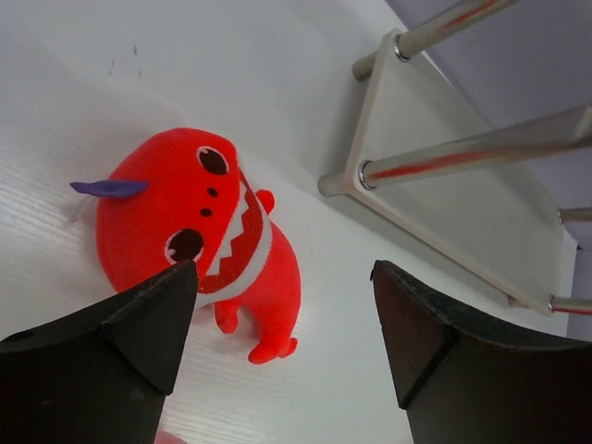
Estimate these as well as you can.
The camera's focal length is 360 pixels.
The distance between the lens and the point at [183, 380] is 29.8 cm.
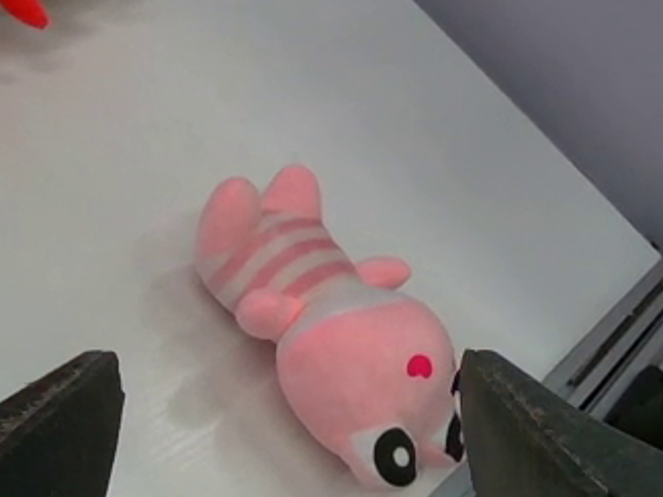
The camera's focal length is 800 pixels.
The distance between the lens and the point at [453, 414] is 43.9 cm.
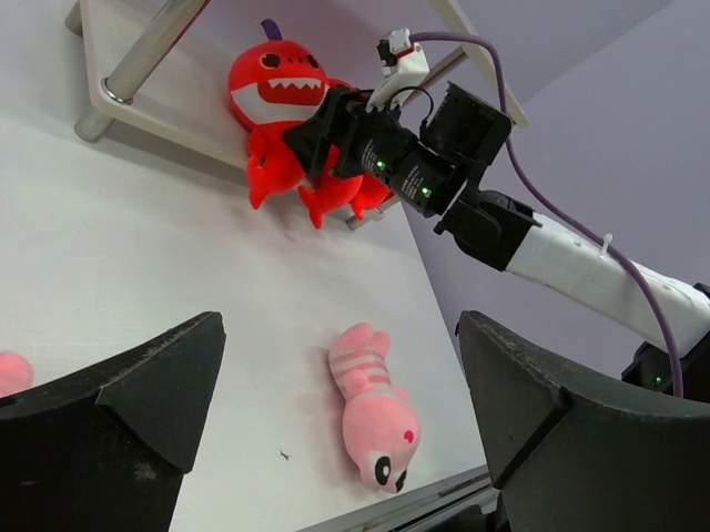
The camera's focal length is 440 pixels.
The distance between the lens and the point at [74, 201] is 39.5 cm.
